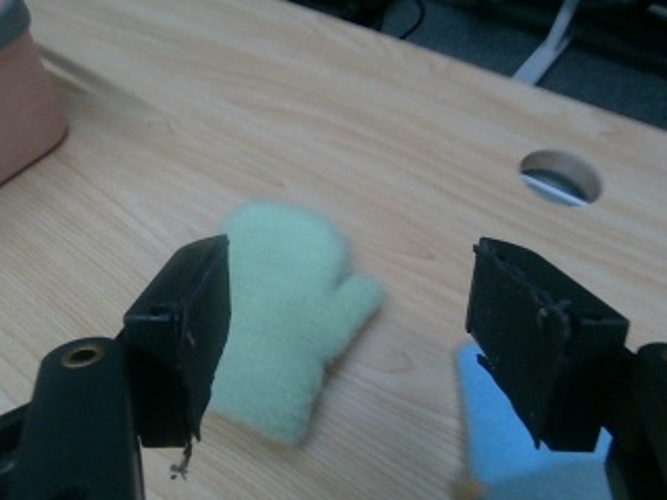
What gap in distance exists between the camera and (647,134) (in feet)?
1.065

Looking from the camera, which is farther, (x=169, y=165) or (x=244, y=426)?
(x=169, y=165)

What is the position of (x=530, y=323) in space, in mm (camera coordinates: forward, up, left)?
(79, -13, -33)

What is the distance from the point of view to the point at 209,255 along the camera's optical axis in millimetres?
89

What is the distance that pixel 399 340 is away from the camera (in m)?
0.222

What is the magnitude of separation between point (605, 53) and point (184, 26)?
154.0 centimetres

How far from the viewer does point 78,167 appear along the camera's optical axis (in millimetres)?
276

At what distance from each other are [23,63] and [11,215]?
0.086 metres

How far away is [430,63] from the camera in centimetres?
36.4

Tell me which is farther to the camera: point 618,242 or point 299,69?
point 299,69

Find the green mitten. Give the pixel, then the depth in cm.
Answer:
(292, 303), 20.8 cm

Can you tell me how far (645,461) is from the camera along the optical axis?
0.064 metres

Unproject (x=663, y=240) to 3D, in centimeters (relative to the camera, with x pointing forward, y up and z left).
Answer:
(26.8, 0.5, -18.8)

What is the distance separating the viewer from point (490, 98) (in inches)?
13.41

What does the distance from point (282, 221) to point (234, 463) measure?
0.112 metres

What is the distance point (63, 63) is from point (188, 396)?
369 millimetres

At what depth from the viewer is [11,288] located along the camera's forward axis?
22.4cm

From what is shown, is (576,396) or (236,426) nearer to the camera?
(576,396)
